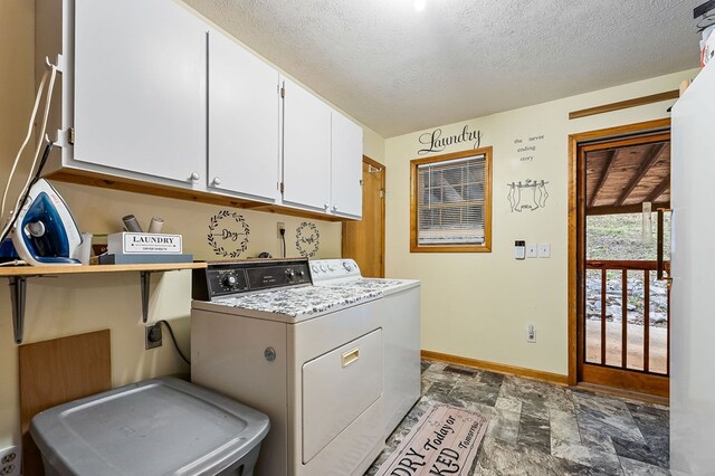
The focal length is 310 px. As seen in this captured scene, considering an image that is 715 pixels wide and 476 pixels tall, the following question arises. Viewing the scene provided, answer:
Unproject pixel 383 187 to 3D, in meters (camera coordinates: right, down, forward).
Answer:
(0.31, -0.60, 3.62)

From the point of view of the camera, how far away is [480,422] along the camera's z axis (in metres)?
2.09

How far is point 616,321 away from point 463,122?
2468 millimetres

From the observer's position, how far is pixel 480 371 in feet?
9.75

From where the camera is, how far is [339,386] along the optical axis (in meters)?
1.35

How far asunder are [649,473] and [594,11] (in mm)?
2495

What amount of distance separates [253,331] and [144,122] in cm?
89

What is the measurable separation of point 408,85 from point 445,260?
176 cm

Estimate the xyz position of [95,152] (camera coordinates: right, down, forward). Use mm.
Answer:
(-874, -285, 1025)

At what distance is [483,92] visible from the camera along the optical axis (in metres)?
2.58

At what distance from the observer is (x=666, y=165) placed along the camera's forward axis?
108 inches

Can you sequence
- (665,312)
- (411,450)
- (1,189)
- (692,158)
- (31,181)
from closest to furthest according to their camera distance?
(31,181), (1,189), (692,158), (411,450), (665,312)

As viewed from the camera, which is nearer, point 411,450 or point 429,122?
point 411,450

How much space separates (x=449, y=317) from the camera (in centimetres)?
324

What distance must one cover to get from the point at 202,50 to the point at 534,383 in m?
3.34

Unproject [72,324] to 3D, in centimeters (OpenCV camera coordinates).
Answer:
(-115, 35, 124)

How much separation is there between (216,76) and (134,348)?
4.25ft

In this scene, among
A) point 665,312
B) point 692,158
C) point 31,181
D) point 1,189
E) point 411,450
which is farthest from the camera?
point 665,312

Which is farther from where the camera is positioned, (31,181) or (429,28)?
(429,28)

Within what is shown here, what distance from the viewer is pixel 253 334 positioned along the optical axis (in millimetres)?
1203

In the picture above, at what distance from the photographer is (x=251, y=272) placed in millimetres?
1618

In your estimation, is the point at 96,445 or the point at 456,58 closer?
the point at 96,445

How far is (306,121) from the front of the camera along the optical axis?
6.27ft
